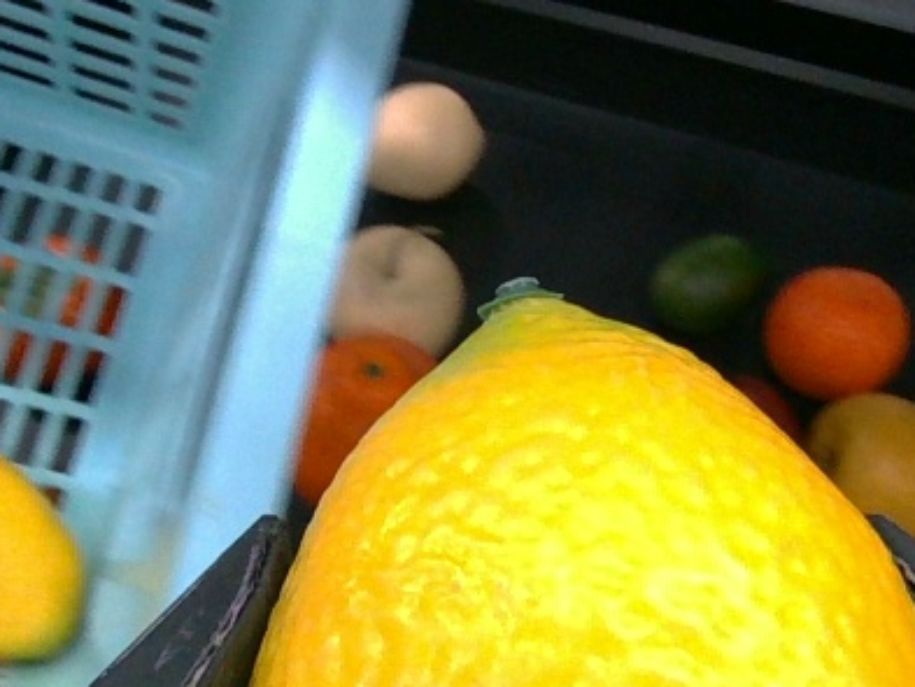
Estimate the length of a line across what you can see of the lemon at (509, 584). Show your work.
Physical size: about 5.2 cm
Opposite edges: (285, 584), (904, 584)
Apparent size = 904 - 285 = 619 px
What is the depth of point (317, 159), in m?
0.216
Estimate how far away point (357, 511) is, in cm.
7.5
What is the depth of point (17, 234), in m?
0.374
